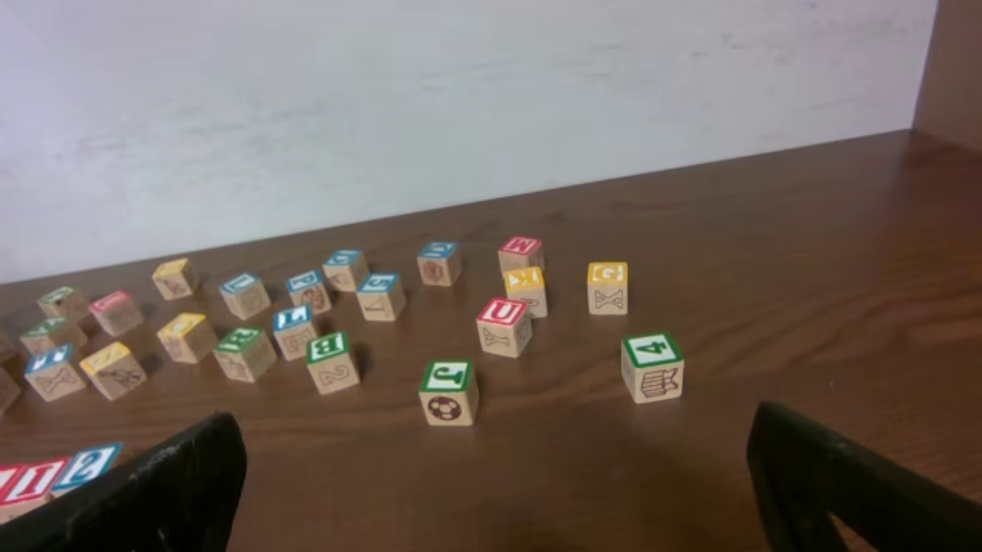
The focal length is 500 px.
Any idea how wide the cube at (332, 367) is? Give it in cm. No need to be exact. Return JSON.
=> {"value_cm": 3}
